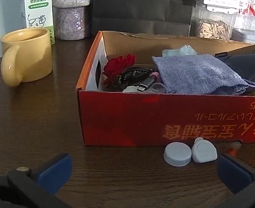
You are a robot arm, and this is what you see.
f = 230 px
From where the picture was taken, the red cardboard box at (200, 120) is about two hundred thirty-three millimetres away.
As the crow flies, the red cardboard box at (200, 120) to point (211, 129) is twenty millimetres.
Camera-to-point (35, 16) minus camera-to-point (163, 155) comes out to two hundred sixty-three millimetres.
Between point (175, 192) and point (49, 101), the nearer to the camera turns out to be point (175, 192).
